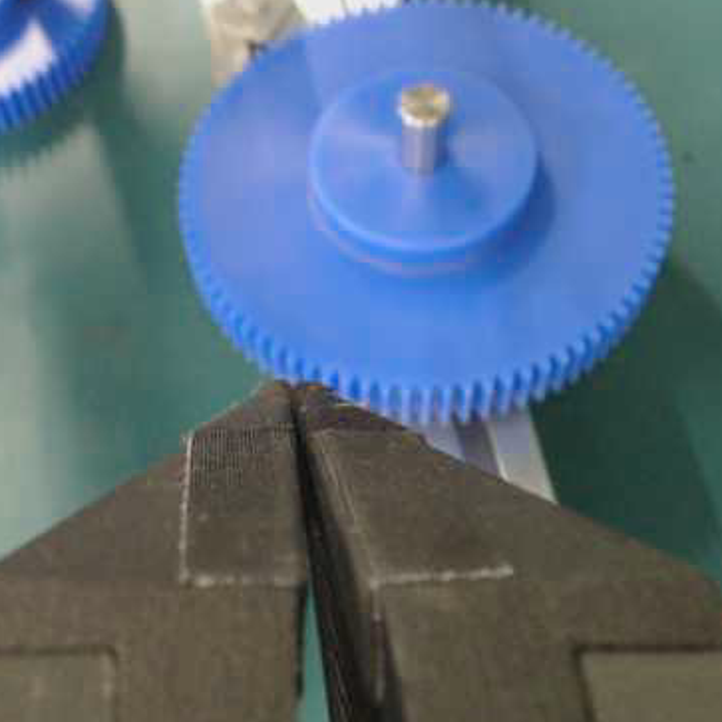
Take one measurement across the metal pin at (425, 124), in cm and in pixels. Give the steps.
Physical size ~ 2.0 cm
Edges: (425, 84), (425, 172)
Apparent size = 172 - 84 = 88 px
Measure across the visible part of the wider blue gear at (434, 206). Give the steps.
Physical size ~ 12.1 cm
Edges: (199, 123), (651, 283)
Apparent size = sqrt((651 - 199)**2 + (283 - 123)**2) = 479 px
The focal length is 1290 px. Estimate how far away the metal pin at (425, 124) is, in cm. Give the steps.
Depth = focal length * physical size / apparent size = 1290 * 2.0 / 88 = 29.3 cm
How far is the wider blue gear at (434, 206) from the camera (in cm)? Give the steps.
Depth = focal length * physical size / apparent size = 1290 * 12.1 / 479 = 32.6 cm
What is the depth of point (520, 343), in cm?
30.0
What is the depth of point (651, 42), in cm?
40.5
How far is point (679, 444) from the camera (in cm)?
33.9
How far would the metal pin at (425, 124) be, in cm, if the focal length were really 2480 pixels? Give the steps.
Depth = focal length * physical size / apparent size = 2480 * 2.0 / 88 = 56.4 cm
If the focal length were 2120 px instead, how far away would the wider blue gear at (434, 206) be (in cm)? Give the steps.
Depth = focal length * physical size / apparent size = 2120 * 12.1 / 479 = 53.6 cm
